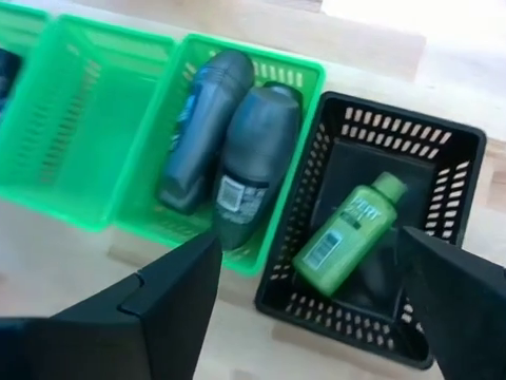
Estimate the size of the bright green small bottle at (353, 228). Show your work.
Physical span ≈ 9.8 cm
Endpoints: (308, 281), (397, 178)
Apparent span = √((397 − 308)² + (281 − 178)²) = 136 px
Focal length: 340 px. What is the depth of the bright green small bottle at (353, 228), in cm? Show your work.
Depth = focal length × physical span / apparent span = 340 × 9.8 / 136 = 24.5 cm
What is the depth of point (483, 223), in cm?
26.0
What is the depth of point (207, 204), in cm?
26.7
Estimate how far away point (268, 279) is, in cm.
21.8
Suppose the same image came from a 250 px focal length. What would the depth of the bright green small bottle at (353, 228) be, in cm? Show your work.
Depth = focal length × physical span / apparent span = 250 × 9.8 / 136 = 18.0 cm
